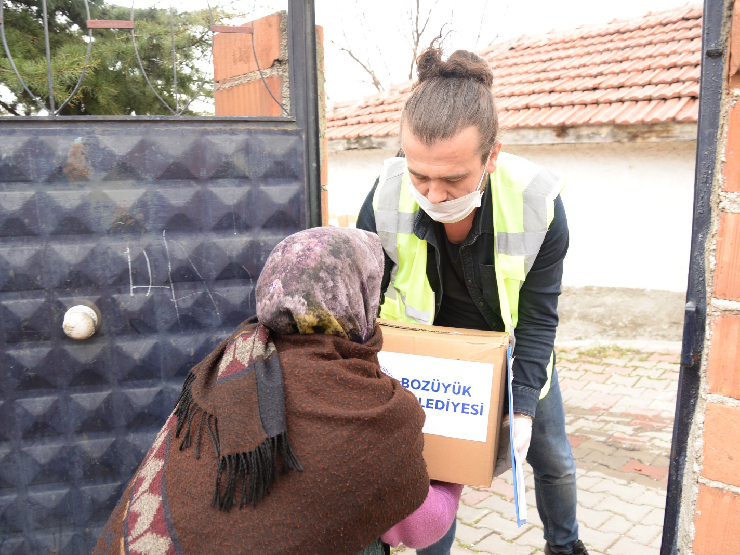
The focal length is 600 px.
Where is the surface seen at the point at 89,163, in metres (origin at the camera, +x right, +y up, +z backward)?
(-1.07, 0.44, -2.30)

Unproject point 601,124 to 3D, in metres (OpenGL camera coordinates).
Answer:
(2.34, 1.55, -6.08)

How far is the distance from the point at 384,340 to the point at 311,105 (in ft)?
3.71

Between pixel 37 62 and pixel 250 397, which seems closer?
pixel 250 397

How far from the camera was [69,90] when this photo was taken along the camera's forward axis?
2372 mm

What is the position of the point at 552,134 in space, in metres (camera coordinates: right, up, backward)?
(1.95, 1.53, -6.42)

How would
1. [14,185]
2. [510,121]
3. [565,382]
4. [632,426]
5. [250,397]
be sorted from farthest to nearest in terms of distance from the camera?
[510,121]
[565,382]
[632,426]
[14,185]
[250,397]

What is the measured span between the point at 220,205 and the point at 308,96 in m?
0.58

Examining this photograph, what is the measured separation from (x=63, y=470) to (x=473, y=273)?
1.86 m

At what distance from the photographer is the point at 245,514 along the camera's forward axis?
1268 mm

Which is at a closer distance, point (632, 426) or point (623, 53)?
point (632, 426)

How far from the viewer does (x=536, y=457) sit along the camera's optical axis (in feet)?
7.52

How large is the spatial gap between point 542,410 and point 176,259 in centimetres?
154

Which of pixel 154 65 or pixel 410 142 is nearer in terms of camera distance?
pixel 410 142

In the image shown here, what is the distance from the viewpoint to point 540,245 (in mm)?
1901

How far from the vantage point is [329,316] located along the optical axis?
1.34m

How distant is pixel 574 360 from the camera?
609cm

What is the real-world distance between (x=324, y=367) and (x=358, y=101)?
9589 millimetres

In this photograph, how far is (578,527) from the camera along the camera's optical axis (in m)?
2.50

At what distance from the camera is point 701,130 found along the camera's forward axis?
1448 mm

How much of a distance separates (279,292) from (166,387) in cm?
143

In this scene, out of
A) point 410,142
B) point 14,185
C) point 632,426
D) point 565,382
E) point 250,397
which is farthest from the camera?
point 565,382

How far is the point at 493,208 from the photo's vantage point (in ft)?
6.36
